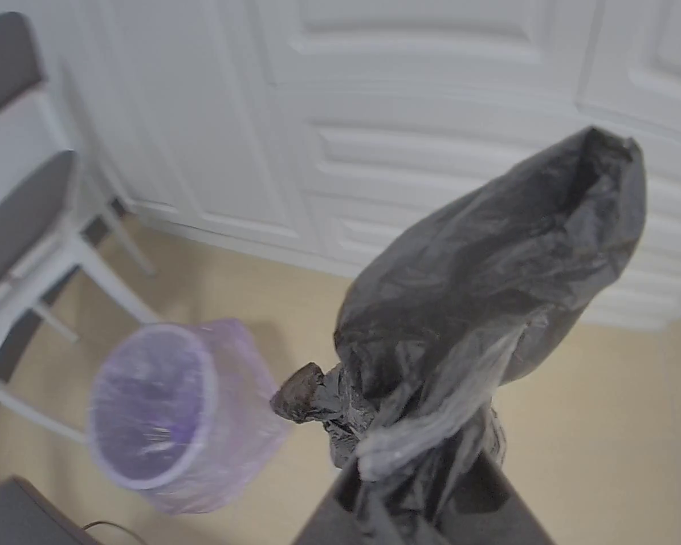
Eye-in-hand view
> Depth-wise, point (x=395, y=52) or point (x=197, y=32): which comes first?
Point (x=395, y=52) is in front.
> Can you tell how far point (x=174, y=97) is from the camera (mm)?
Maybe 466 mm.
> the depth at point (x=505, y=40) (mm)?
The depth is 213 mm.
